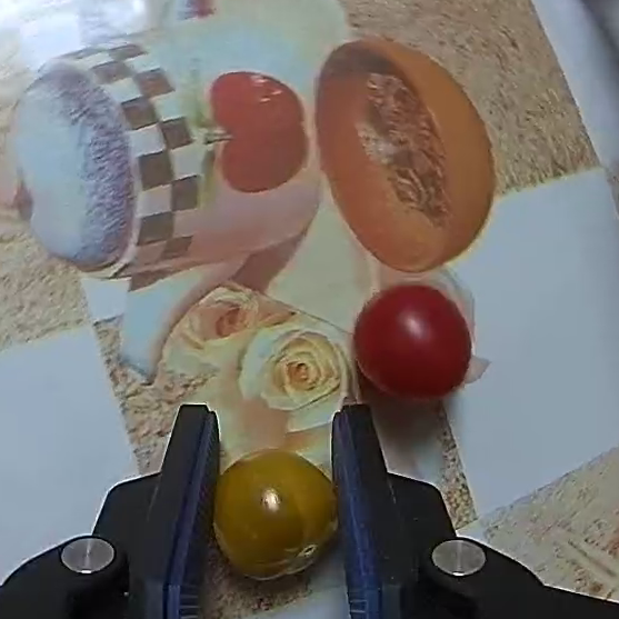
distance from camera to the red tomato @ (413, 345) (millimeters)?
Approximately 121 mm
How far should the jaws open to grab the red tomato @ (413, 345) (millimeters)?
Approximately 22 mm
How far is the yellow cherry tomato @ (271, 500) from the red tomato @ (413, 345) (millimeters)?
Approximately 38 mm
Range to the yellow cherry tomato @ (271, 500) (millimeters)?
Approximately 107 mm
